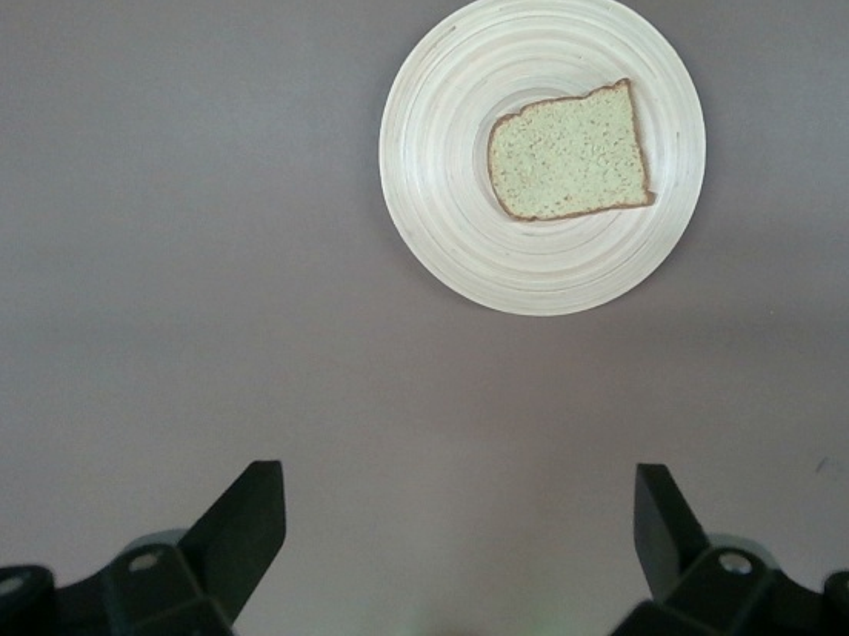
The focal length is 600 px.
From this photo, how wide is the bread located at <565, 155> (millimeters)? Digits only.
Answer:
142
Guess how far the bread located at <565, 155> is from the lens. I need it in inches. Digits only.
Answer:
22.0
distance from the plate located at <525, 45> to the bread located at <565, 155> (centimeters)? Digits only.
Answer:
10.9
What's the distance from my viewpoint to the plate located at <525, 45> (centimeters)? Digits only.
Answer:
55.2
